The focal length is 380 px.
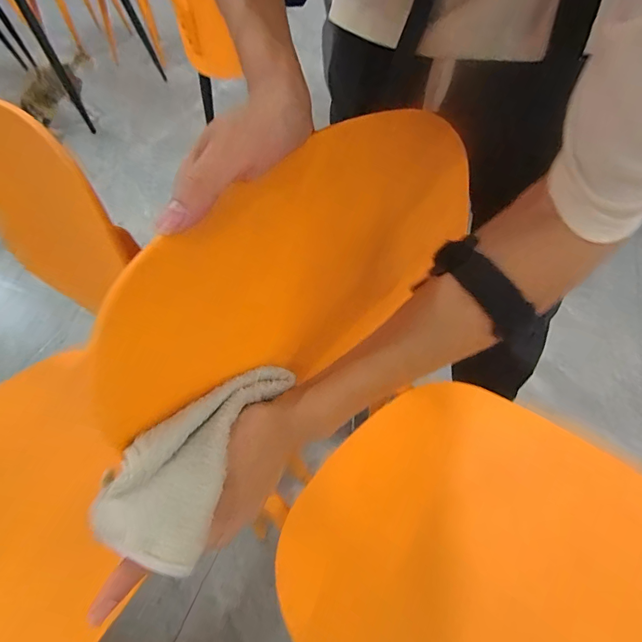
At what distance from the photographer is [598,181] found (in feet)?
0.638

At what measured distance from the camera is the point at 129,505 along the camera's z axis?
8.28 inches

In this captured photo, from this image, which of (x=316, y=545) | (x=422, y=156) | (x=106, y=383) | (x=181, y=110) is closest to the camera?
(x=106, y=383)

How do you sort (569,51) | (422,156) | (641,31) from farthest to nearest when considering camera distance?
(569,51), (422,156), (641,31)

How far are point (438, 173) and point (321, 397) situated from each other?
8.08 inches

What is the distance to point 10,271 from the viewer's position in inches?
53.31

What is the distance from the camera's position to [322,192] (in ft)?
0.876

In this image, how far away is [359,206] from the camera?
292 millimetres

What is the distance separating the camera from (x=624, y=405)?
907 mm

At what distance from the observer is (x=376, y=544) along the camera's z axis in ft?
1.515

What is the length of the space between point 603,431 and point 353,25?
3.198ft

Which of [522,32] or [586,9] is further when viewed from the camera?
[522,32]

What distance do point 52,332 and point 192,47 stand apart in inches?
41.75

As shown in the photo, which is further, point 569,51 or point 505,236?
point 569,51

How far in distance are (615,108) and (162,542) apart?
0.314 metres

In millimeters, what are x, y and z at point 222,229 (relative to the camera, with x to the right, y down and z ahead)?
(-58, -54, 223)

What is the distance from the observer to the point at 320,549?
452 millimetres

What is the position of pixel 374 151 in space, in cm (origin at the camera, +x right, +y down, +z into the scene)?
(3.8, -12.1, 27.3)

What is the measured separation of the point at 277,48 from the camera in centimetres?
22.7

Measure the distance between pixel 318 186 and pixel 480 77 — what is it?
0.833 ft

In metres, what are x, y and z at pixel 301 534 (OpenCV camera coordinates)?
(-0.024, 0.255, 0.456)

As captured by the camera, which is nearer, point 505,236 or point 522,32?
point 505,236

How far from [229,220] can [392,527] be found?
0.427 metres
